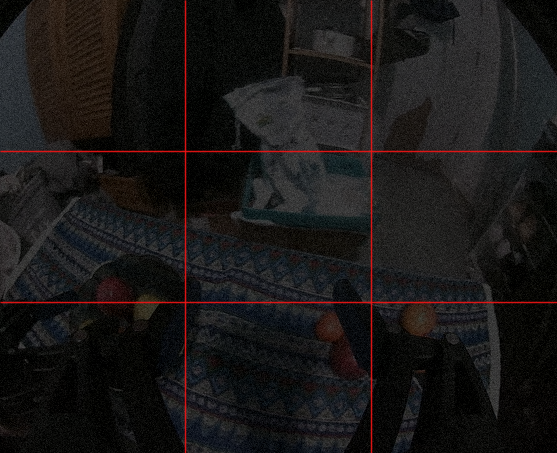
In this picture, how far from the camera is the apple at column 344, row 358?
25.7 cm
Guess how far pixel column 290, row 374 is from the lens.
27.4 cm
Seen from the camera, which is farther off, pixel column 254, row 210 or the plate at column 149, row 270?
pixel column 254, row 210
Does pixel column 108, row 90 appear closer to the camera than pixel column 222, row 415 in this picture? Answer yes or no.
no
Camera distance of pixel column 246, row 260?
37.2 cm
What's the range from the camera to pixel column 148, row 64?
38.4 cm
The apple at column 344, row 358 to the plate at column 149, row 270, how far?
33.9 cm
